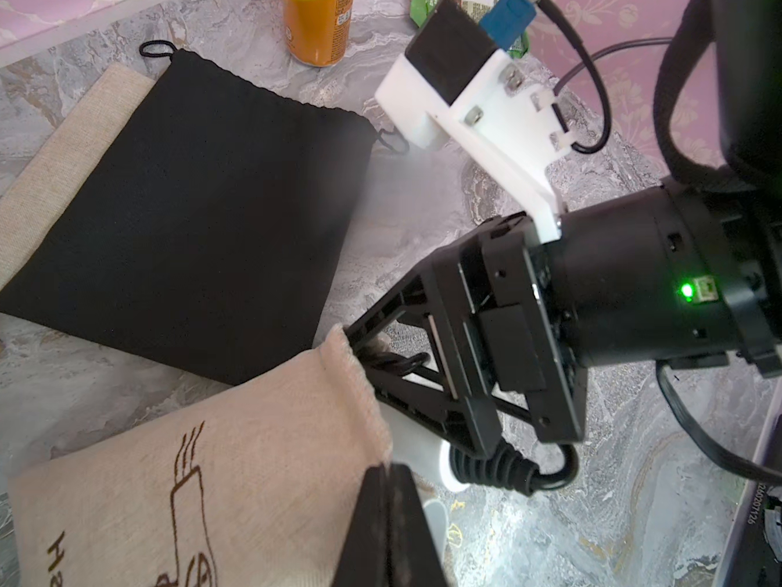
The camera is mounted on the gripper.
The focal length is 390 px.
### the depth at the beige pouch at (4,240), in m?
0.288 m

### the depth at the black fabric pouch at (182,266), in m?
0.293 m

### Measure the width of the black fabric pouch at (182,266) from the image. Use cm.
20.0 cm

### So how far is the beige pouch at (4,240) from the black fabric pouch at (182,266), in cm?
13.0 cm

